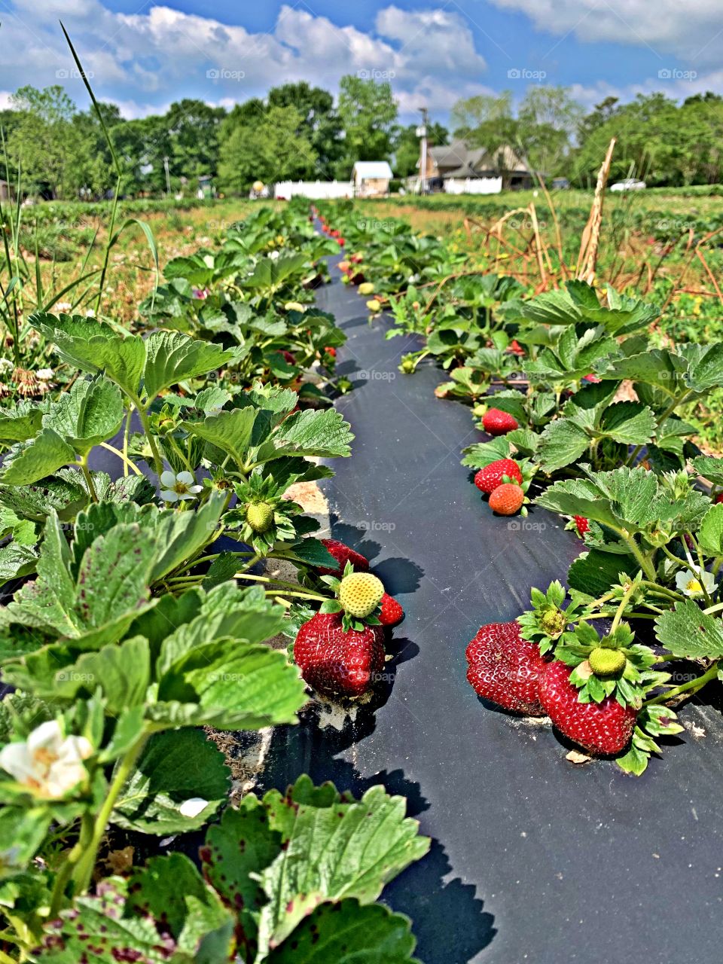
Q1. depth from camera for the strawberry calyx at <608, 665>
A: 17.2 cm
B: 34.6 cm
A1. B

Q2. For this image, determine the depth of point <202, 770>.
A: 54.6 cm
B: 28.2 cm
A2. B

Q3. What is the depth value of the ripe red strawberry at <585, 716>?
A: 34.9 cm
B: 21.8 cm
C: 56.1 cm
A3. A

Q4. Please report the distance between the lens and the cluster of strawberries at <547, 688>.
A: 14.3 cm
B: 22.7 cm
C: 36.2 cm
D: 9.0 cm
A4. C

